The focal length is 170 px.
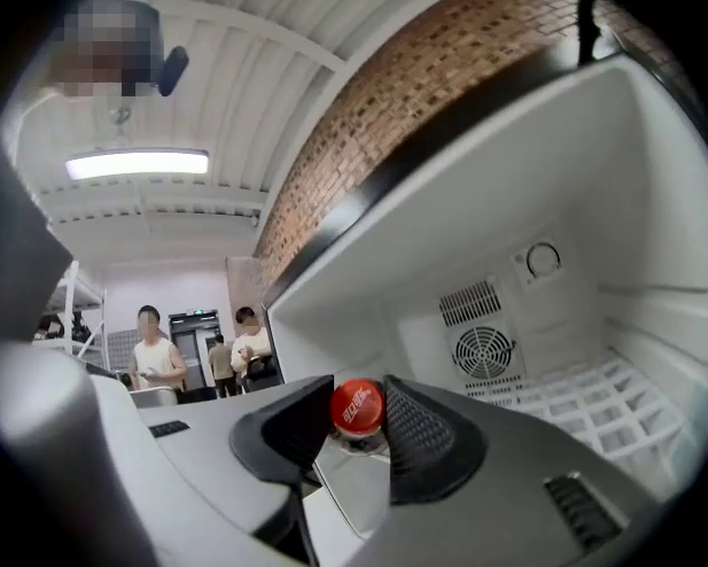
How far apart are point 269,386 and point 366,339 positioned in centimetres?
147.0

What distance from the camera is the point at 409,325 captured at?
0.31m

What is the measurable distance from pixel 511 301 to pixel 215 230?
2.62m

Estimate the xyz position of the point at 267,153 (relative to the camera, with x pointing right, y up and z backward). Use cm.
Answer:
(-88.8, 133.2, -142.5)

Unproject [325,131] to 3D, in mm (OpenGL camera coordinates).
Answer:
(-192, 991, -907)

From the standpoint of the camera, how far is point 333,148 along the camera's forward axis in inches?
33.77

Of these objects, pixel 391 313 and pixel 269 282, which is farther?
pixel 269 282

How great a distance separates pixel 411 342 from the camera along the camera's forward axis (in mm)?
306

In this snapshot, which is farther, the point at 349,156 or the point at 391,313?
the point at 349,156

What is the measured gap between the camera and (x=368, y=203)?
9.0 centimetres

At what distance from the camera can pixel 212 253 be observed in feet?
6.28

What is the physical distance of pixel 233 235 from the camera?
6.359 feet

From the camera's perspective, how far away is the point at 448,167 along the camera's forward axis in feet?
0.20

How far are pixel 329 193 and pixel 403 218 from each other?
0.95 metres

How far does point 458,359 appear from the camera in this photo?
0.24 meters

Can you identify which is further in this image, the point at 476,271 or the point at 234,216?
the point at 234,216

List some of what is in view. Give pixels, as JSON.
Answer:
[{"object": "red label", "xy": [358, 406]}]

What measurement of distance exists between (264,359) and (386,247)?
5.464 ft
